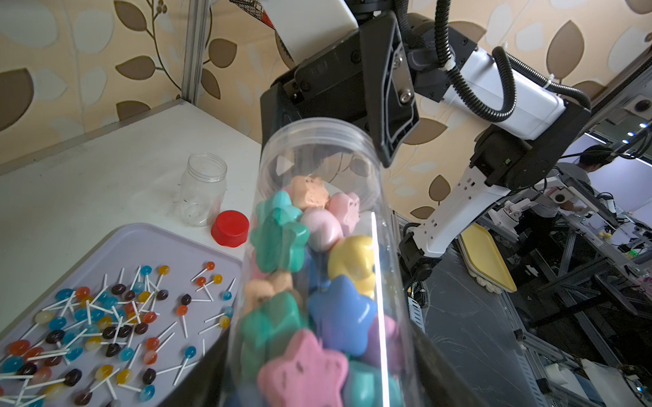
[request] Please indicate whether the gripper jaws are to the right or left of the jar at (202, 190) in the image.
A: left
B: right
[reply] B
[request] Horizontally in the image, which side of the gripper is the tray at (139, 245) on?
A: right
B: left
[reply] B
